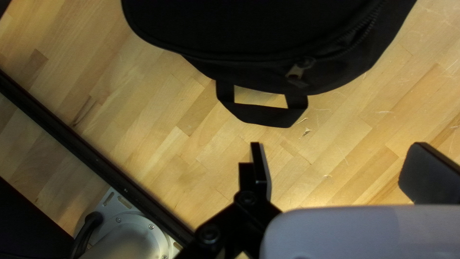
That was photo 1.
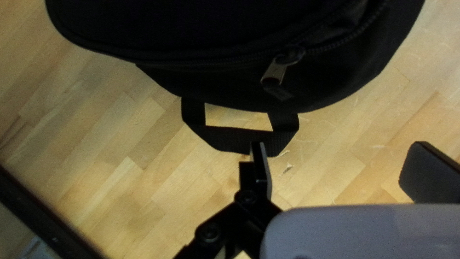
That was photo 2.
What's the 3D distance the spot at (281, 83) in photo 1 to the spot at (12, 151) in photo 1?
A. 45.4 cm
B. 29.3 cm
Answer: A
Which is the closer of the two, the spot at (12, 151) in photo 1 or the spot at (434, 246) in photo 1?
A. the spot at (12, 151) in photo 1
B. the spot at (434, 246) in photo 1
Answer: B
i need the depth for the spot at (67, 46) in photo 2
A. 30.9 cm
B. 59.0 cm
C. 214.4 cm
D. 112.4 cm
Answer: A
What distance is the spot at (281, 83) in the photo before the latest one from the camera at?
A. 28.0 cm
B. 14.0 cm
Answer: A
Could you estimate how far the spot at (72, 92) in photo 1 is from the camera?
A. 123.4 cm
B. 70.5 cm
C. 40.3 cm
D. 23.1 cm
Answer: C
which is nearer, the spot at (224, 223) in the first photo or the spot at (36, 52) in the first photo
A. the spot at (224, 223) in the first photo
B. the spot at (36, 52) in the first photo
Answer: A
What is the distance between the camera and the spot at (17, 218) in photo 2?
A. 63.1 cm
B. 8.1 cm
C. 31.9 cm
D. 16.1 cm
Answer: C
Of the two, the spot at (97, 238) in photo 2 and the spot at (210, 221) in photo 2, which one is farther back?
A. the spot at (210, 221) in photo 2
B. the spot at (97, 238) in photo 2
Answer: B
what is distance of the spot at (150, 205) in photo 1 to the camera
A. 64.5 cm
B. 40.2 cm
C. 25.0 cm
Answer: B
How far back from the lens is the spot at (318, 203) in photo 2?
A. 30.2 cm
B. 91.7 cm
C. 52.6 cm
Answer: A
